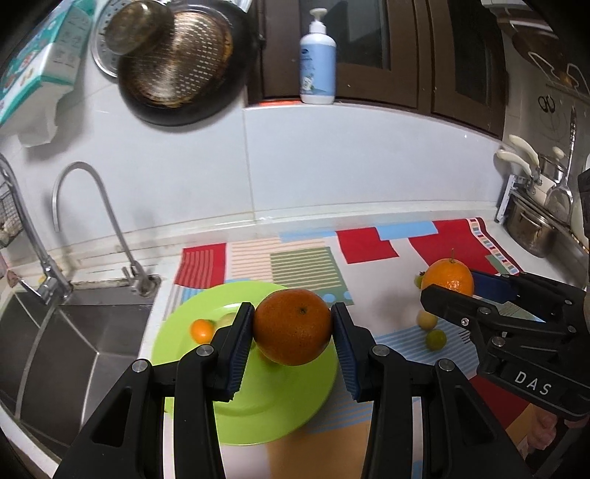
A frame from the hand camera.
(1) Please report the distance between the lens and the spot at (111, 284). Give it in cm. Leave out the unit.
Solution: 35.3
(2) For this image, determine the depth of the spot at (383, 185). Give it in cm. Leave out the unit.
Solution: 41.0
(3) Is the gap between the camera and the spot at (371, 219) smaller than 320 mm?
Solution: No.
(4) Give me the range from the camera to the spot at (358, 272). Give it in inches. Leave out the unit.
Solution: 14.0
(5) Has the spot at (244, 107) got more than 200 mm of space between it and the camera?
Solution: Yes.
